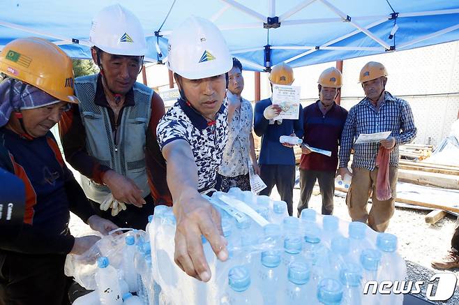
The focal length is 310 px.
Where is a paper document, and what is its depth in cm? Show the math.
Position in the image: (372, 137)
Endpoints: (355, 142), (391, 132)
Size in pixels = √((391 - 355)² + (142 - 132)²) = 37 px
Actual size ≈ 28.5 cm
Distance from the camera = focal length · actual size / size in pixels = 310 · 28.5 / 37 = 238.8 cm
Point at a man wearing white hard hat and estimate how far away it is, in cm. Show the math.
Position in the image: (197, 138)
Endpoints: (194, 276), (199, 19)
Size in pixels = √((199 - 194)² + (276 - 19)²) = 257 px
Actual size ≈ 93.6 cm
Distance from the camera = focal length · actual size / size in pixels = 310 · 93.6 / 257 = 112.9 cm
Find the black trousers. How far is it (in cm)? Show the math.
Position in the image: (128, 214)
Endpoints: (96, 213), (152, 214)
Size in pixels = √((152 - 96)² + (214 - 213)²) = 56 px
Actual size ≈ 30.2 cm
Distance from the camera = focal length · actual size / size in pixels = 310 · 30.2 / 56 = 167.2 cm
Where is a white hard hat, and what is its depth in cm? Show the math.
Position in the image: (198, 50)
Endpoints: (171, 33), (229, 70)
Size in pixels = √((229 - 171)² + (70 - 33)²) = 69 px
Actual size ≈ 24.7 cm
Distance from the camera = focal length · actual size / size in pixels = 310 · 24.7 / 69 = 111.0 cm
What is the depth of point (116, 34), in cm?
142.4
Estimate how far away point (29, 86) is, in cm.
113.5
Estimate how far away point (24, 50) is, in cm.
116.0
